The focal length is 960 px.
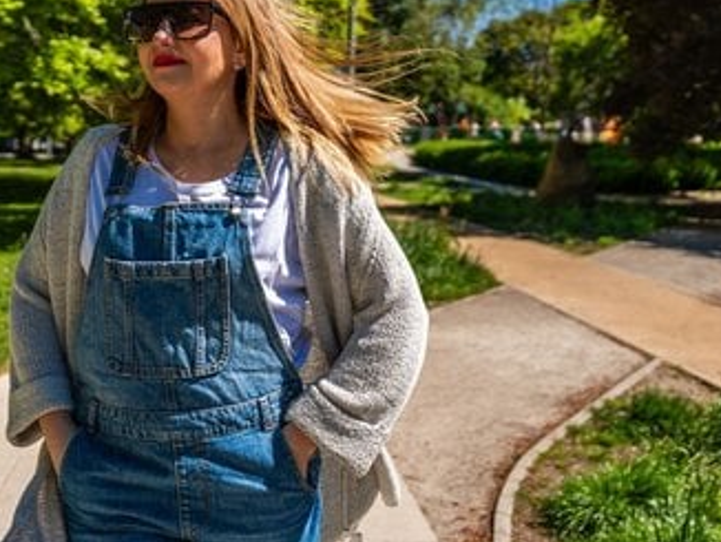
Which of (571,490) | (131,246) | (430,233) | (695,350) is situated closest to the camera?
(131,246)

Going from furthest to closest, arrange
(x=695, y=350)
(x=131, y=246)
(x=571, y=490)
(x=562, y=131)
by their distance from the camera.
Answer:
(x=562, y=131), (x=695, y=350), (x=571, y=490), (x=131, y=246)

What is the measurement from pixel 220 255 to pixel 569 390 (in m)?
5.23

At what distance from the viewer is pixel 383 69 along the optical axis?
8.07 ft

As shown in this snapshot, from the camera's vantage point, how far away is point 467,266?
10335mm

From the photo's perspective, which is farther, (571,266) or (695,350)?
(571,266)

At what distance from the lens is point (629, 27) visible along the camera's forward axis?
1932 cm

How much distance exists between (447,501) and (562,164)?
16.4 metres

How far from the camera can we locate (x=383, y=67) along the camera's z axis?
247 cm

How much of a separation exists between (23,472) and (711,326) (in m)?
6.36

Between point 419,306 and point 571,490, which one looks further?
point 571,490

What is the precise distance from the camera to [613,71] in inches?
976

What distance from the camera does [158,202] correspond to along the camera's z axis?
6.24 ft

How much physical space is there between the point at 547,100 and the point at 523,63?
855cm

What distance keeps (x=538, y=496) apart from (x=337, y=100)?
3.26 metres

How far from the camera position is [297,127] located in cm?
199

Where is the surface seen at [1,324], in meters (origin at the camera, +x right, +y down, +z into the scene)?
(-2.97, 0.44, 7.64)

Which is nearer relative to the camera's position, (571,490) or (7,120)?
(571,490)

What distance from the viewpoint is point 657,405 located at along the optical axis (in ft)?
19.1

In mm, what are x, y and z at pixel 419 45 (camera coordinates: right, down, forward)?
(163, -647, 2740)

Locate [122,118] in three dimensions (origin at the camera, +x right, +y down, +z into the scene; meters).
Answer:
(-0.55, -0.35, 2.16)

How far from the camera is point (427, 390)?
6.63 meters

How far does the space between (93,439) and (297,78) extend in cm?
86
